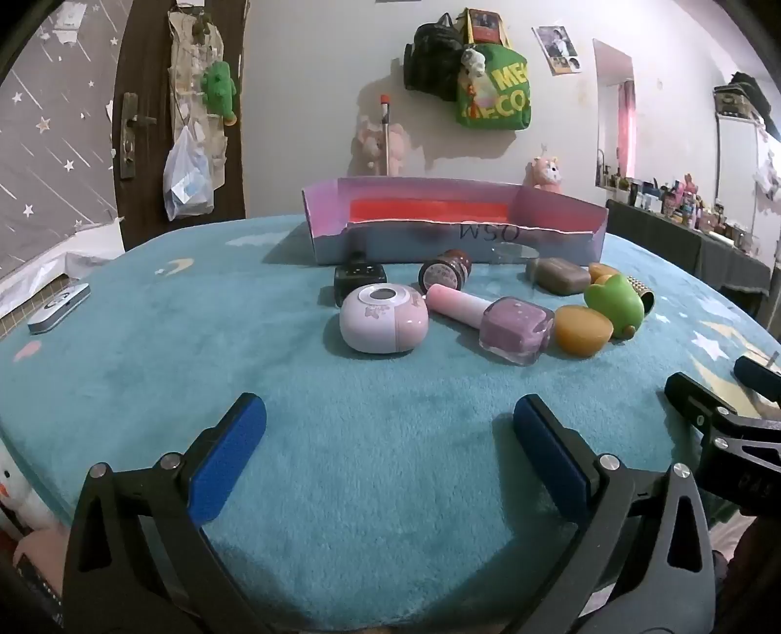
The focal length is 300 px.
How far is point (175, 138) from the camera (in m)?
0.677
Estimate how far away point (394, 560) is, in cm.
6.2
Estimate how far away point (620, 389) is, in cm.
11.5
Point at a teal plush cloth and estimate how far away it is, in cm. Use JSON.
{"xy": [389, 496], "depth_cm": 8.2}
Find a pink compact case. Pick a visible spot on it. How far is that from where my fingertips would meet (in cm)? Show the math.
Where the fingertips would meet: at (387, 389), depth ≈ 13.1 cm
Pink compact case: at (380, 318), depth ≈ 14.1 cm
Ahead = object depth - fingertip depth = 14.1 - 13.1 = 1.0 cm
Right of the fingertips ≈ -0.3 cm
Down from the fingertips ≈ -3.1 cm
Distance = √(ahead² + right² + down²) = √(1.0² + (-0.3)² + (-3.1)²) = 3.3 cm
